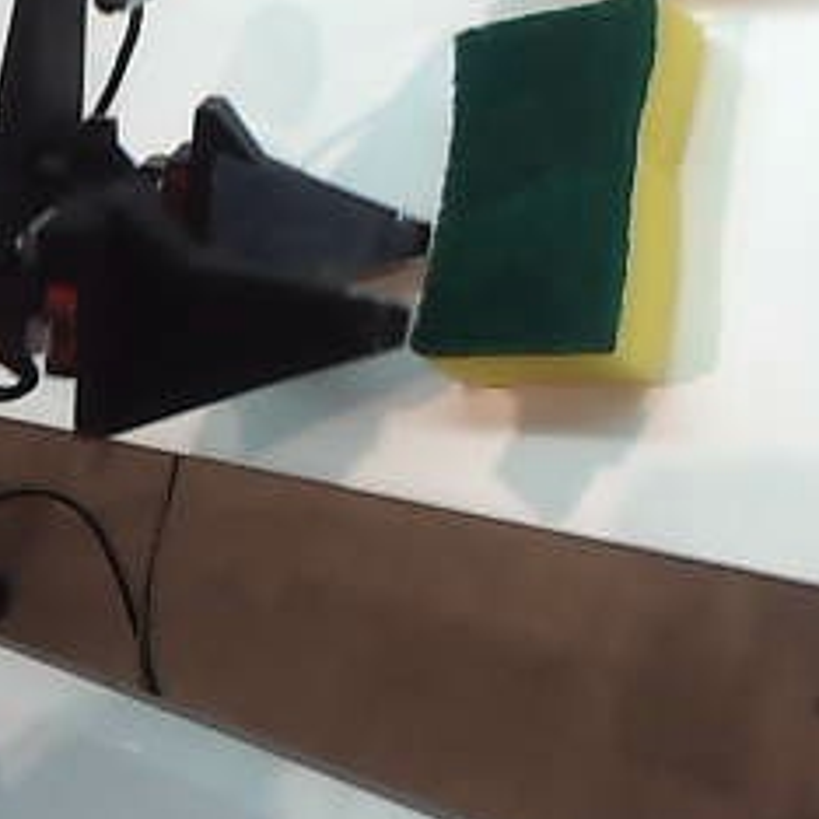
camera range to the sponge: 43 centimeters
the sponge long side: 10 centimeters
